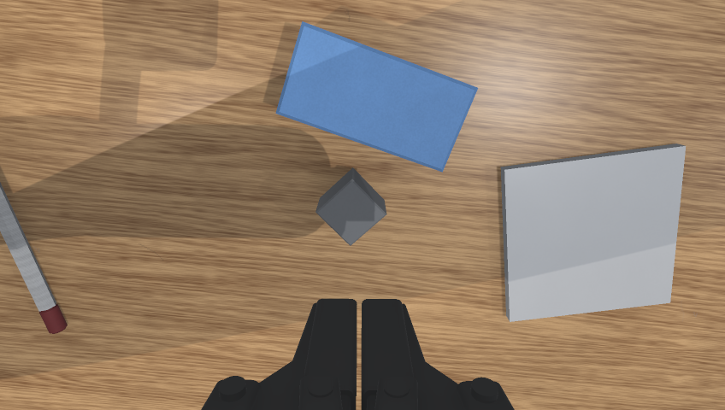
Looking at this photo, what's the depth of the tile seen at [591, 231]?
A. 21.6 centimetres
B. 11.9 centimetres
Answer: A.
Tell me if the block seen at [351, 207] is beyond 50 centimetres from the camera.
A. No
B. Yes
Answer: A.
What's the distance from my viewpoint to the point at [107, 300]?
A. 79.6 centimetres
B. 23.4 centimetres
C. 43.1 centimetres
Answer: B.
